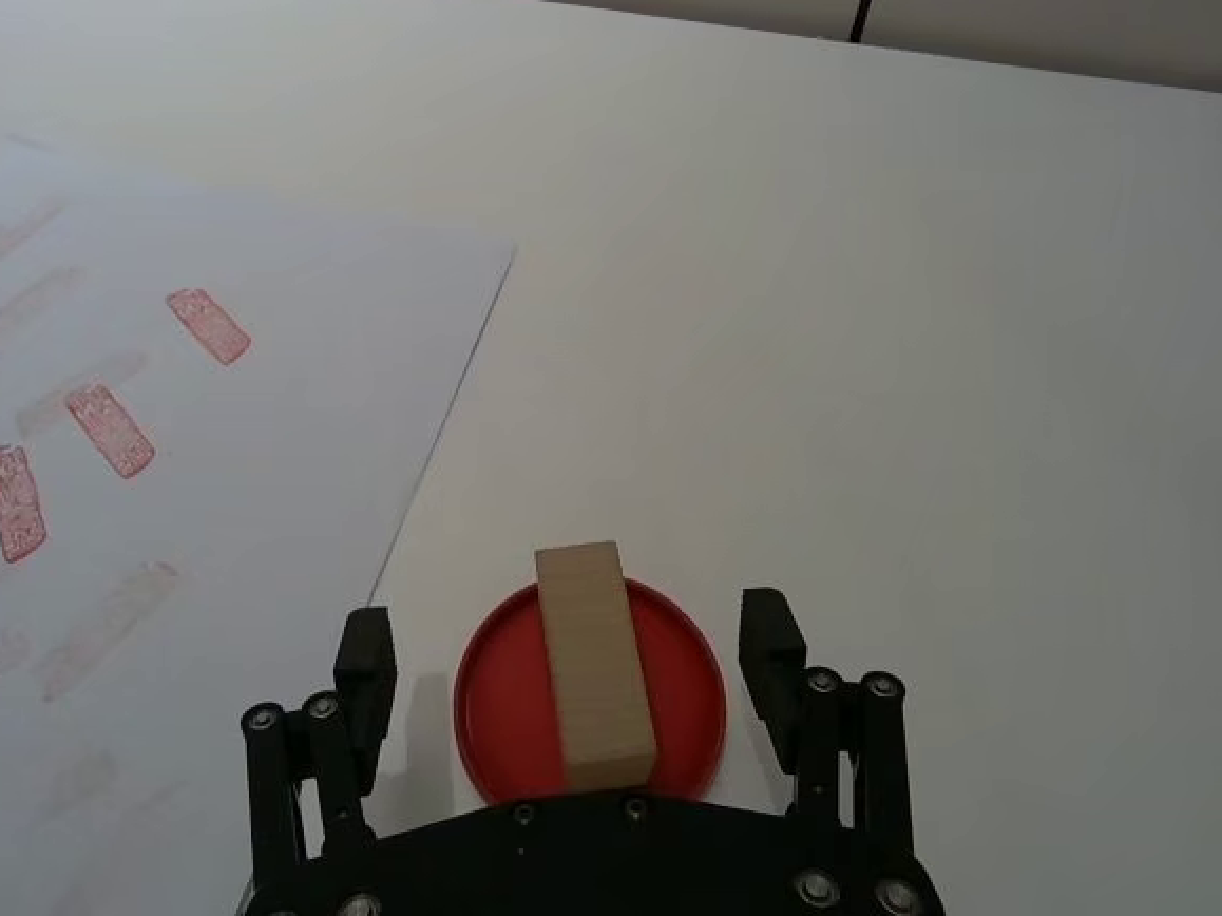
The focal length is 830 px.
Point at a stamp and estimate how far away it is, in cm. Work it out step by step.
Location: (585, 661)
Edge pixels: (551, 673), (641, 660)
Span in the image = sqrt((641 - 551)**2 + (673 - 660)**2) = 91 px
Real span ~ 1.8 cm
Distance = focal length * real span / span in the image = 830 * 1.8 / 91 = 16.4 cm
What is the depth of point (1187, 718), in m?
0.20
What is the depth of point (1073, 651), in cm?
20.5
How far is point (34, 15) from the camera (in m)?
0.36
